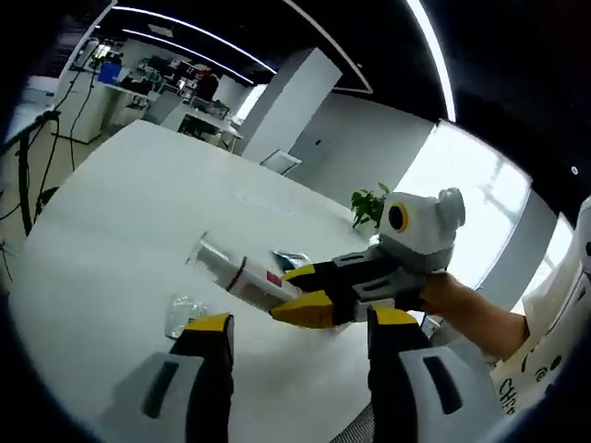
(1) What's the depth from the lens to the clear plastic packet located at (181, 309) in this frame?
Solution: 18.3 centimetres.
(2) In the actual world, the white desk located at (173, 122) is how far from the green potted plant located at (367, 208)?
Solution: 209.7 centimetres.
